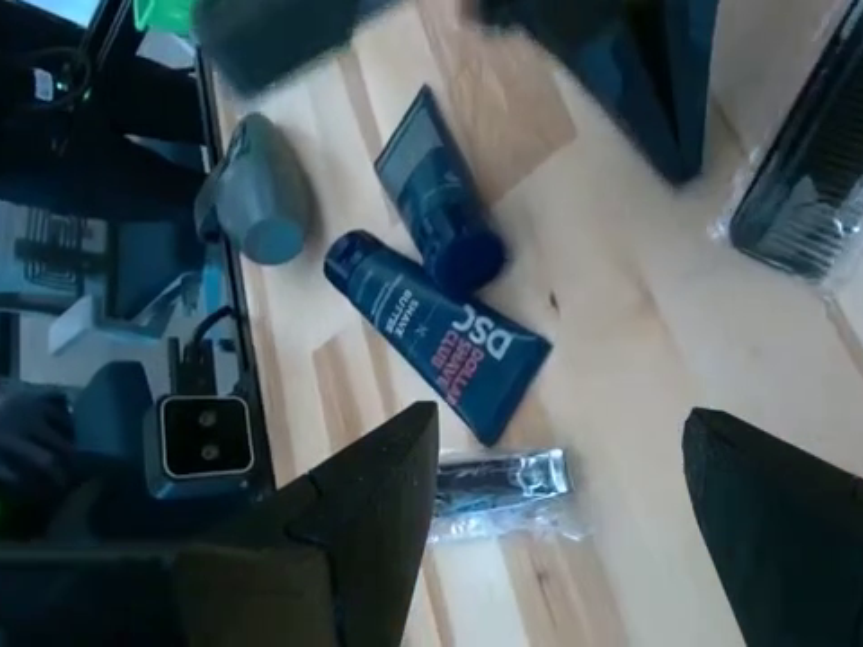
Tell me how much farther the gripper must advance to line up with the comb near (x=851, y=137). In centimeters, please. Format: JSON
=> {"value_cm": 6.1}
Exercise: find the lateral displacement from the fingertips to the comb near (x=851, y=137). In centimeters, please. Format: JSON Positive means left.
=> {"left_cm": -7.8}
